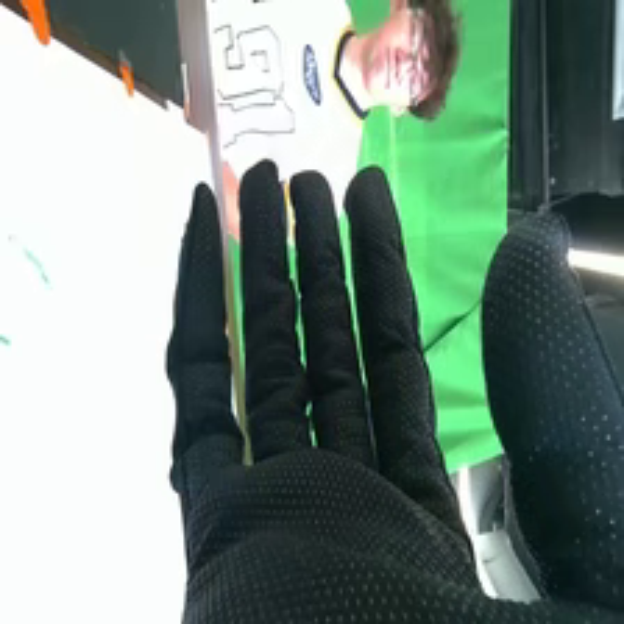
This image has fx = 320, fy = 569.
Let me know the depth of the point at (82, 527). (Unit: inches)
6.8 in.

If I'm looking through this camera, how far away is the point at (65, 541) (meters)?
0.162 m.

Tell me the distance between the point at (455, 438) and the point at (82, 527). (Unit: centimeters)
157.4 cm.

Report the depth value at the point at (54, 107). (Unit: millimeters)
173 mm.

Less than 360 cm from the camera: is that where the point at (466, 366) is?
Yes.

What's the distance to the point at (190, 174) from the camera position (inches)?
14.8 in.

